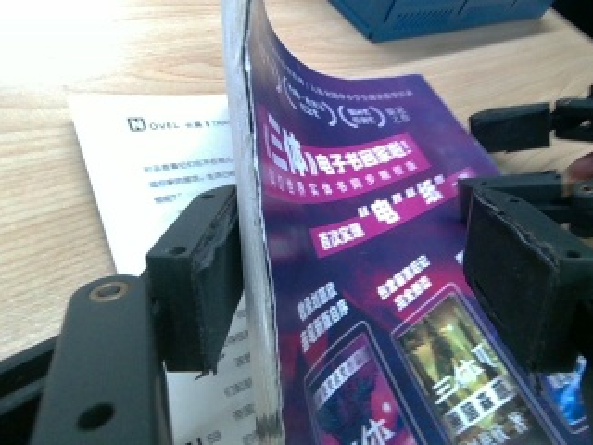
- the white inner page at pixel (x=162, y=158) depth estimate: 6 inches
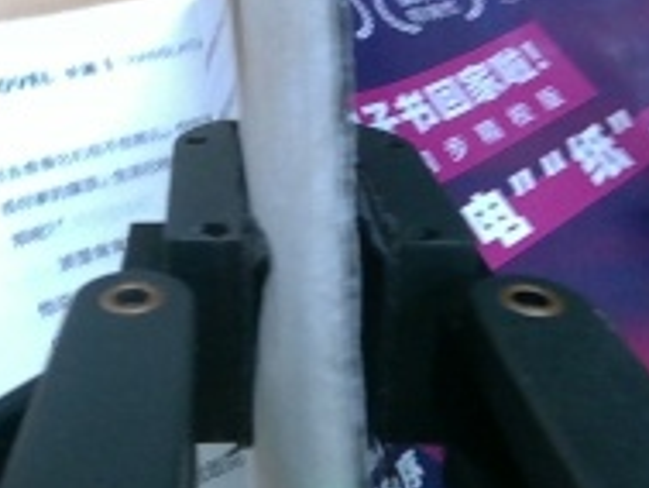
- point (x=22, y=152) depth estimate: 5 inches
